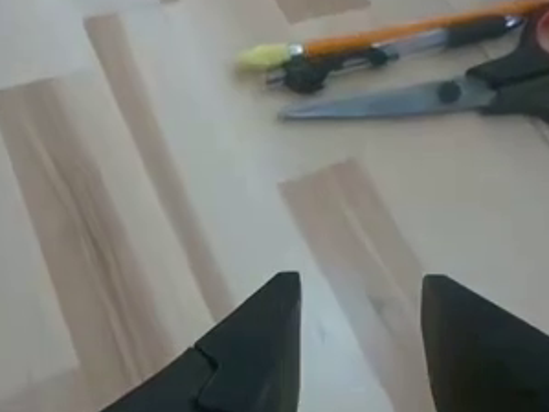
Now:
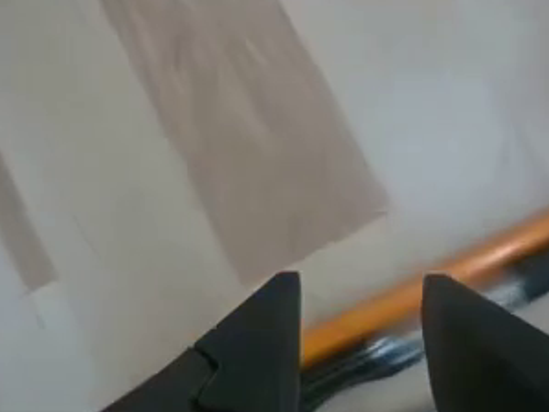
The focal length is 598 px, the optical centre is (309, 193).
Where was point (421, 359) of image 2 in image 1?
[390, 67]
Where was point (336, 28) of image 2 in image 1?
out of view
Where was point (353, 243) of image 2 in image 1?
[349, 13]
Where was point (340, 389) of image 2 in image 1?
[346, 72]
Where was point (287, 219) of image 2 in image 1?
out of view
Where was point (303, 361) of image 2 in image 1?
[326, 52]
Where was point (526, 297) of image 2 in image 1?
[444, 46]
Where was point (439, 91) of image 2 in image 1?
out of view
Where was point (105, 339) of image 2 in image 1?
[207, 32]
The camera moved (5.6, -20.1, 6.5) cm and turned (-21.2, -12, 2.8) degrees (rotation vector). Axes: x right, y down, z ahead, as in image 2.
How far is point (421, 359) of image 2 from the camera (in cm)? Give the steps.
Same point in image 1: (390, 67)
Lens distortion: small
Without the rotation = (390, 67) rotated by (21.2, 12, -2.8) degrees = (537, -223)
Shift in y = -223 - 359 = -582 px
Pixels from centre = -223 - 193 = -416 px
Depth = (focal length * move down - pixels from centre * move ahead) / shift = (598 * (-20.1) - (-416) * 6.5) / (-582) = (-12019.8 - (-2704)) / (-582) = -9315.8 / (-582) = 16.0 cm
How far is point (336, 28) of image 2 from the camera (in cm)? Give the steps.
Same point in image 1: out of view, so can't triangulate
Depth by eye ~ 17.2 cm
